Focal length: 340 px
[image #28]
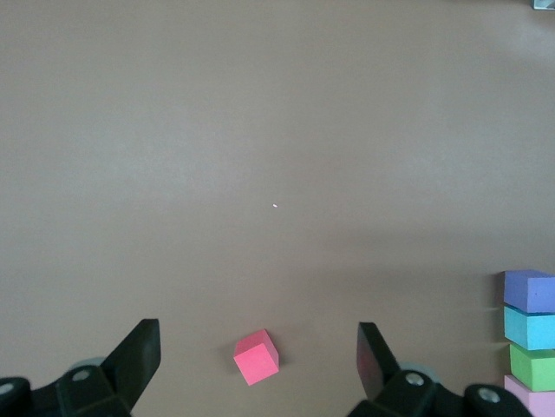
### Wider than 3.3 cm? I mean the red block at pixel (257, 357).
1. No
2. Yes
2

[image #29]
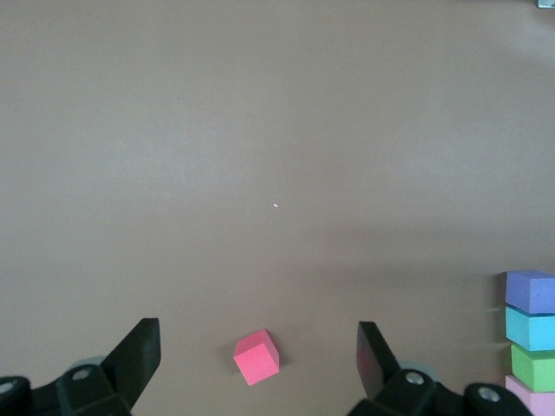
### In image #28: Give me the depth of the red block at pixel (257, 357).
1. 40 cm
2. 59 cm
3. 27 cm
2

